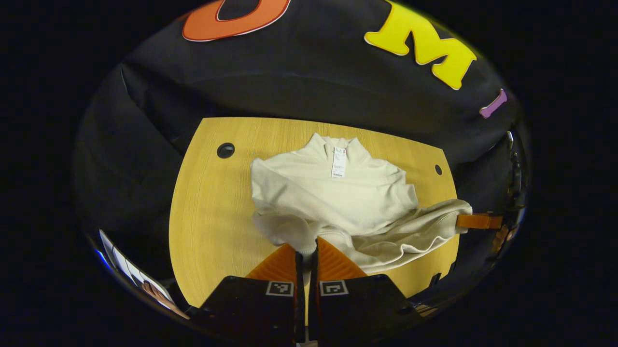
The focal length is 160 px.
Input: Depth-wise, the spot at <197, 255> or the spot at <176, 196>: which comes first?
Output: The closer one is the spot at <197, 255>.
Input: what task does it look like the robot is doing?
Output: It looks like it's handling a garment on a table, possibly to fold or straighten it.
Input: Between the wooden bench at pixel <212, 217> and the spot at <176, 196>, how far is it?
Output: Somewhere around 0.11 meters.
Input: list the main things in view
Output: cream garment, wooden table, gripper fingers, colourful letters, dark cloth
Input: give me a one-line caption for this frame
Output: Fisheye wrist-camera view of orange-tipped grippers working on a cream high-necked top on a wooden table.
